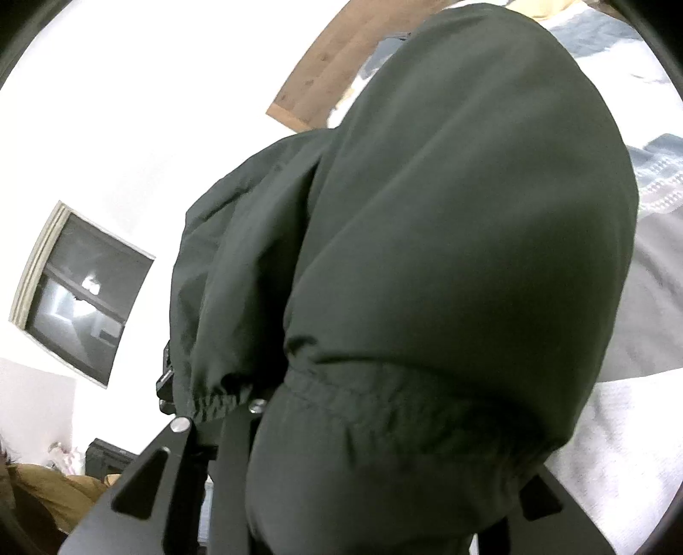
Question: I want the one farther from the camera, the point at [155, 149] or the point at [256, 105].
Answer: The point at [256, 105]

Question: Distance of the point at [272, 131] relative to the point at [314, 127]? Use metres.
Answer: About 0.40 m

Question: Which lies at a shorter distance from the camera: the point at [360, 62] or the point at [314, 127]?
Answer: The point at [360, 62]

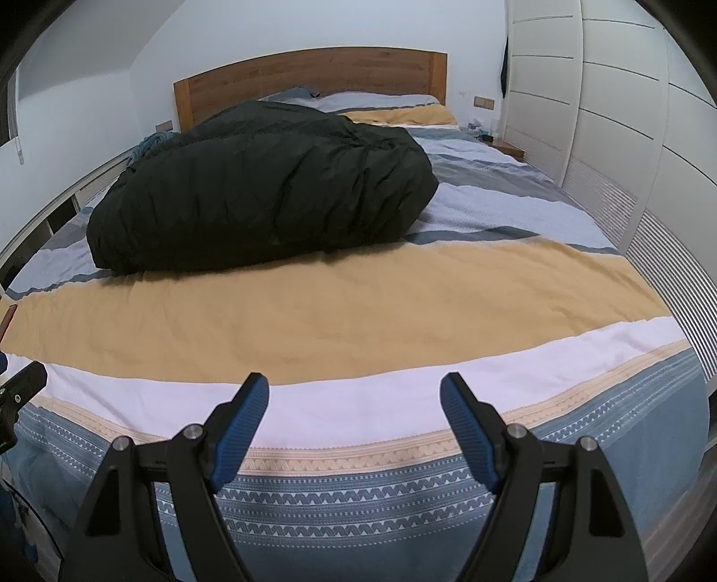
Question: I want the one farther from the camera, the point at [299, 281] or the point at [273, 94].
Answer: The point at [273, 94]

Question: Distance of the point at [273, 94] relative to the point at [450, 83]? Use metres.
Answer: About 1.23 m

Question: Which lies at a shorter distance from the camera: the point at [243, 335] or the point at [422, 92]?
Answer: The point at [243, 335]

